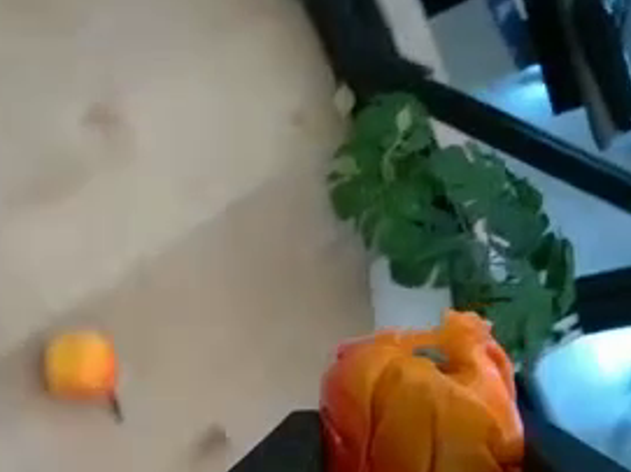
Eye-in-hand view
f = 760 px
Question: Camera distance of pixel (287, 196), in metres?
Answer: Pixel (287, 196) sits about 0.498 metres away.

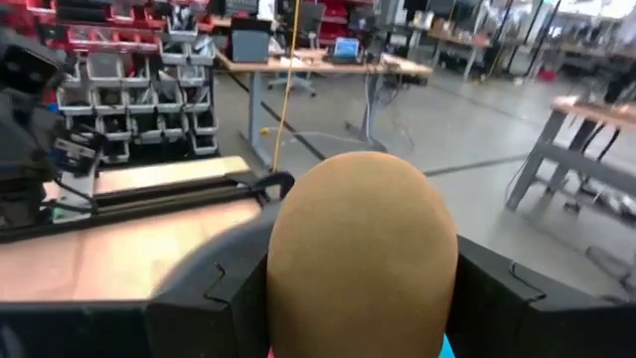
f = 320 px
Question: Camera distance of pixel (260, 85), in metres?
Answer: Pixel (260, 85) sits about 2.595 metres away.

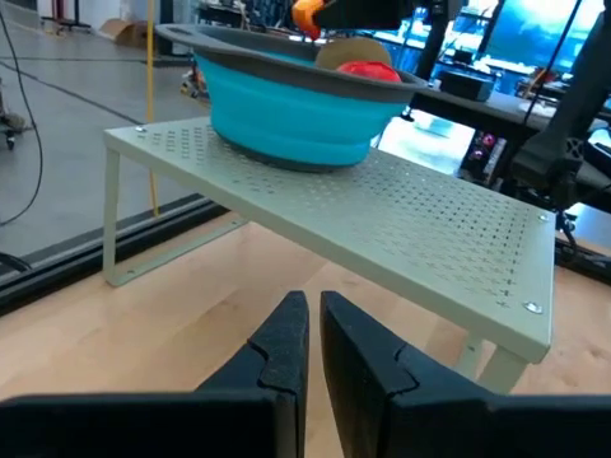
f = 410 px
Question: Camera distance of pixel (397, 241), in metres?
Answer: Pixel (397, 241) sits about 0.257 metres away.

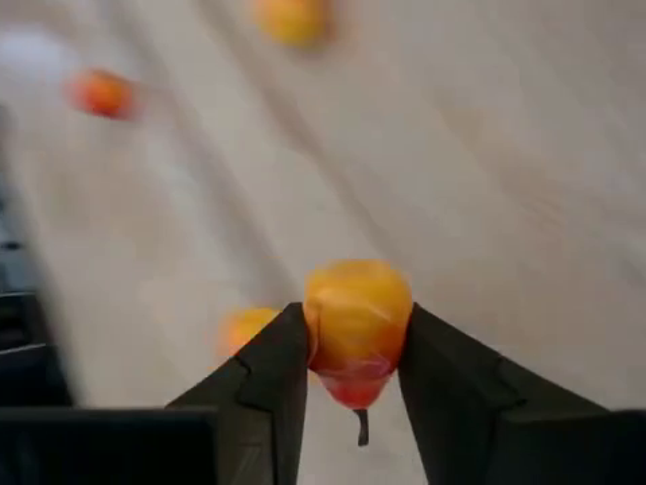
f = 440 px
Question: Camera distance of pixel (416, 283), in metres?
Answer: Pixel (416, 283) sits about 0.173 metres away.

